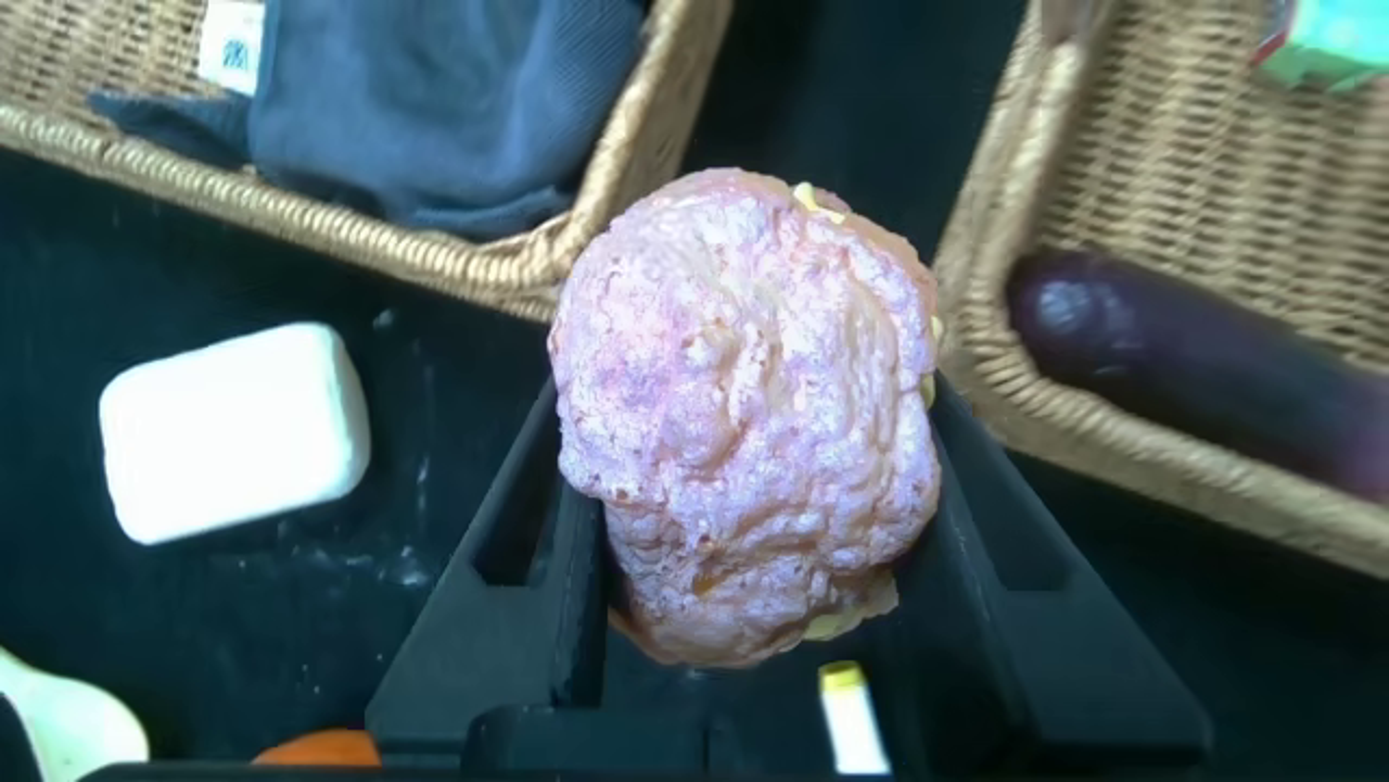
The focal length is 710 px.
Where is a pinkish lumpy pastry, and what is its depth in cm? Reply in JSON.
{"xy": [745, 344], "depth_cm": 7.9}
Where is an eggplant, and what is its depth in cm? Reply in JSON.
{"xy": [1136, 337], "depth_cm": 17.6}
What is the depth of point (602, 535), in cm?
8.7
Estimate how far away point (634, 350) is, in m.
0.08
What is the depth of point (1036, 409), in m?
0.16
